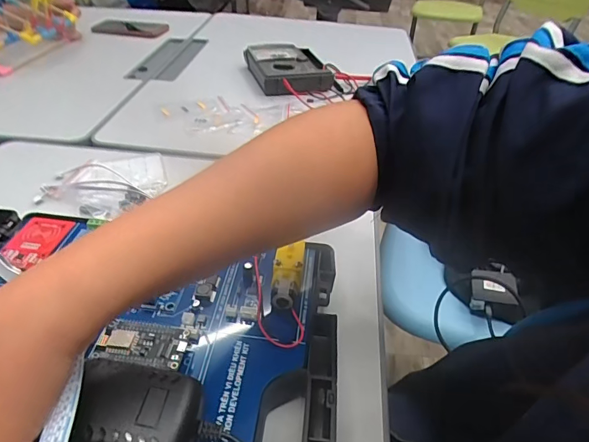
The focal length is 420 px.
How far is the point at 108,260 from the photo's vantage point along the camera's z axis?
184 mm

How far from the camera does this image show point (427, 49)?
6.735 feet

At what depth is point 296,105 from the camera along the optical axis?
2.145 ft

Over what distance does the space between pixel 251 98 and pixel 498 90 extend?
1.661 ft

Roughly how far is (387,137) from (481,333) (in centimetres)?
52.4

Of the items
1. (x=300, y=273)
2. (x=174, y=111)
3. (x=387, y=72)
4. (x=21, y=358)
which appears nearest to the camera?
(x=21, y=358)

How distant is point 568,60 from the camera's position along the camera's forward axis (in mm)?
204

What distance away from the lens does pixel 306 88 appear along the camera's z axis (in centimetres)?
68.2

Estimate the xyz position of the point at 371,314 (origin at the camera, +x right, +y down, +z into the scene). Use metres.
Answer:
(0.067, 0.081, 0.368)

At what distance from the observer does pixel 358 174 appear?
0.819 feet

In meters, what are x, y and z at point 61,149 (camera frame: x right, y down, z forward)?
(-0.303, -0.092, 0.550)

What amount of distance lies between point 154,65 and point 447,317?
2.189 feet

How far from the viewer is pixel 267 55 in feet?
2.44

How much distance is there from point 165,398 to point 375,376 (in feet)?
0.56

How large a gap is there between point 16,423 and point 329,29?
101.4 cm

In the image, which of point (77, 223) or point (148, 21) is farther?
point (148, 21)

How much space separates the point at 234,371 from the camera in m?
0.28

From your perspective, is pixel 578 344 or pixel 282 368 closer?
pixel 578 344

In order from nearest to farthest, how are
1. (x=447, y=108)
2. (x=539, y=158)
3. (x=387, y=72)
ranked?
(x=539, y=158), (x=447, y=108), (x=387, y=72)

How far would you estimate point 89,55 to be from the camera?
33.39 inches

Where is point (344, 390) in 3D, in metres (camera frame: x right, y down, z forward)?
(0.037, 0.126, 0.314)

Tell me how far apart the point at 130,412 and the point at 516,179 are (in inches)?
9.22
